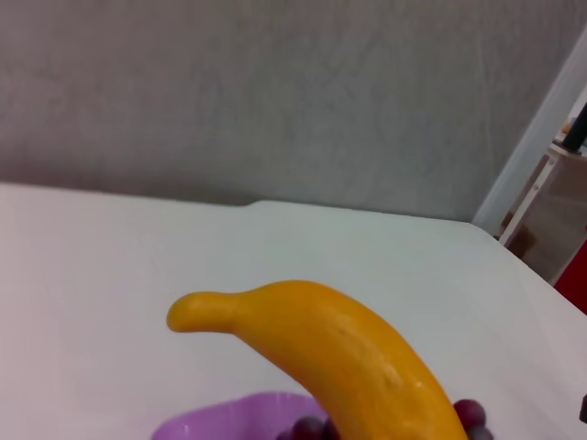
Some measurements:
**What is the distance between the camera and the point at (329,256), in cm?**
approx. 59.7 centimeters

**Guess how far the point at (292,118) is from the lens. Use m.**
approx. 0.608 meters

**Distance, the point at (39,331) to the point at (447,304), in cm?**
approx. 40.6 centimeters

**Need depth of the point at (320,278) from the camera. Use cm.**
approx. 55.4 centimeters

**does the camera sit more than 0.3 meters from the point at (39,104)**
yes

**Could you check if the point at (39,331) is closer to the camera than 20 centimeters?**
no

